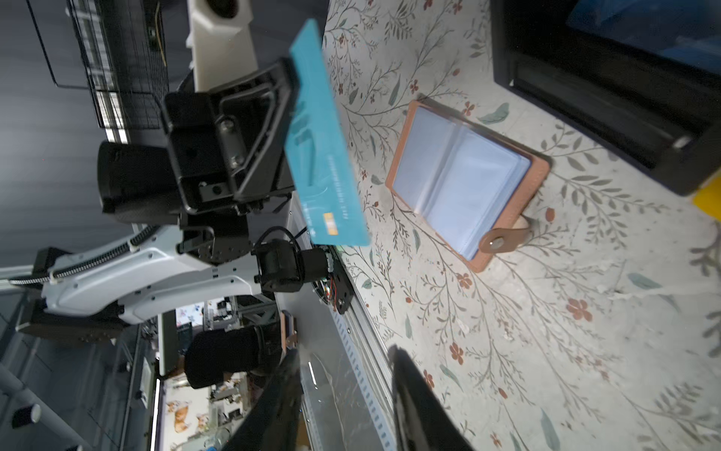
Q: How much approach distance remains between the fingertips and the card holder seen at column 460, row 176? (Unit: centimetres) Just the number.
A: 16.8
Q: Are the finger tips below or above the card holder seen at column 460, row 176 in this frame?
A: Below
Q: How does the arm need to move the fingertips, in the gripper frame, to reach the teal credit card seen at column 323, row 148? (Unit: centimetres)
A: 1.3 left; 6.5 up; 5.1 forward
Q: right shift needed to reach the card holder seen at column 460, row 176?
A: Yes
